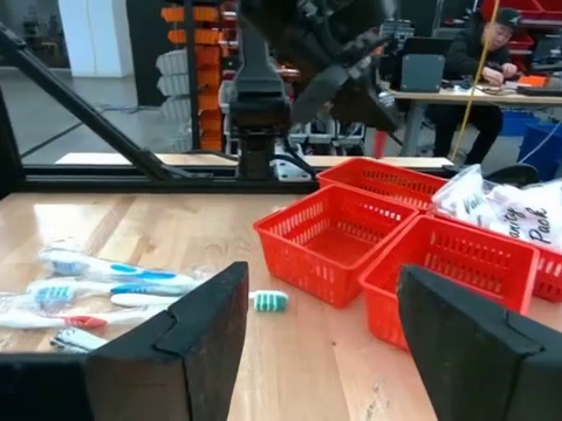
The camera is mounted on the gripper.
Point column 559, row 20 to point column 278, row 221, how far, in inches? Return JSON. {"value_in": 164.0}
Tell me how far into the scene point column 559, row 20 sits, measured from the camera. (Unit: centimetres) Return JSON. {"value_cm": 329.5}
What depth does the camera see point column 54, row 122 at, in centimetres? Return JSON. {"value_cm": 362.7}
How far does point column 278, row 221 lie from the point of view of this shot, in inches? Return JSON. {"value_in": 15.5}
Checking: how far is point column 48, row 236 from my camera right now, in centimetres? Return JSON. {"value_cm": 44.1}
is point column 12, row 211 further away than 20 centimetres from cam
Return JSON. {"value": true}
